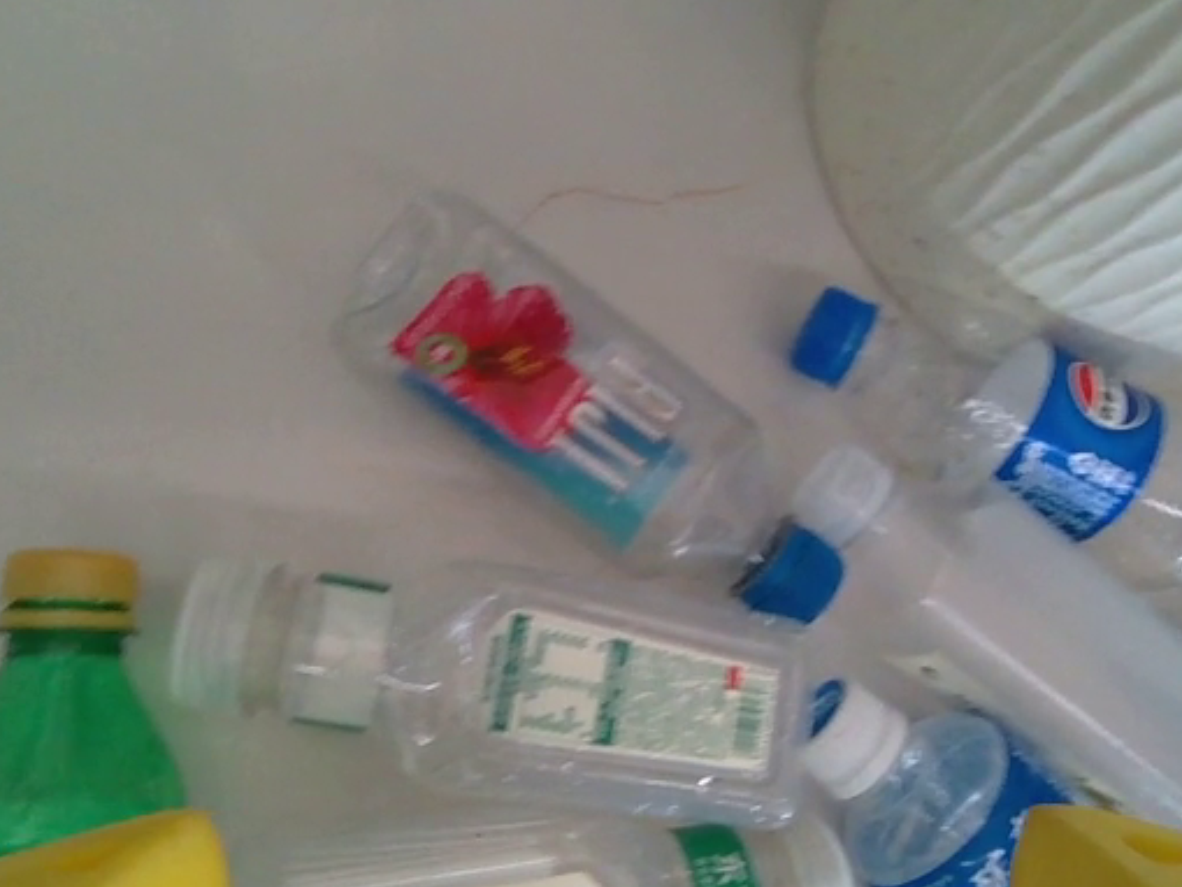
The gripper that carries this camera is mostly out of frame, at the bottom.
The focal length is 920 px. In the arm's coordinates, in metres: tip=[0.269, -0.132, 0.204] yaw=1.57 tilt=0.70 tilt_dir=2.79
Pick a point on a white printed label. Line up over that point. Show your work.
White printed label: pixel (556, 693)
Going straight down, the gripper lands at: (462, 770)
Offset right in the image: about 0.022 m
Offset up in the image: about 0.018 m
Image right, in the arm's axes = (cos(yaw), sin(yaw)) = (cos(1.57), sin(1.57)) = (0.001, 1.000)
Image up, in the arm's axes = (-sin(yaw), cos(yaw)) = (-1.000, 0.001)
Move = offset right * image right + offset up * image up = 0.022 * (0.001, 1.000) + 0.018 * (-1.000, 0.001) = (-0.018, 0.022) m
Goal = tip + move = (0.269, -0.132) + (-0.018, 0.022) = (0.251, -0.110) m
Distance to move = sqrt((-0.018)^2 + 0.022^2) = 0.028 m
Lined up before the move (within 0.02 m)? 0.028 >= 0.02, so no
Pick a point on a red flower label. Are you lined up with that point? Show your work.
Red flower label: pixel (551, 402)
Going straight down, the gripper lands at: (462, 770)
Offset right in the image: about 0.022 m
Offset up in the image: about 0.094 m
Image right, in the arm's axes = (cos(yaw), sin(yaw)) = (cos(1.57), sin(1.57)) = (0.001, 1.000)
Image up, in the arm's axes = (-sin(yaw), cos(yaw)) = (-1.000, 0.001)
Move = offset right * image right + offset up * image up = 0.022 * (0.001, 1.000) + 0.094 * (-1.000, 0.001) = (-0.094, 0.022) m
Goal = tip + move = (0.269, -0.132) + (-0.094, 0.022) = (0.175, -0.110) m
Distance to move = sqrt((-0.094)^2 + 0.022^2) = 0.097 m
Lined up (within 0.02 m)? 0.097 >= 0.02, so no
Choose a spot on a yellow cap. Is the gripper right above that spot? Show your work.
Yellow cap: pixel (70, 581)
Going straight down, the gripper lands at: (462, 770)
Offset right in the image: about -0.094 m
Offset up in the image: about 0.046 m
Image right, in the arm's axes = (cos(yaw), sin(yaw)) = (cos(1.57), sin(1.57)) = (0.001, 1.000)
Image up, in the arm's axes = (-sin(yaw), cos(yaw)) = (-1.000, 0.001)
Move = offset right * image right + offset up * image up = -0.094 * (0.001, 1.000) + 0.046 * (-1.000, 0.001) = (-0.046, -0.094) m
Goal = tip + move = (0.269, -0.132) + (-0.046, -0.094) = (0.223, -0.226) m
Distance to move = sqrt((-0.046)^2 + (-0.094)^2) = 0.105 m
Lined up (within 0.02 m)? 0.105 >= 0.02, so no
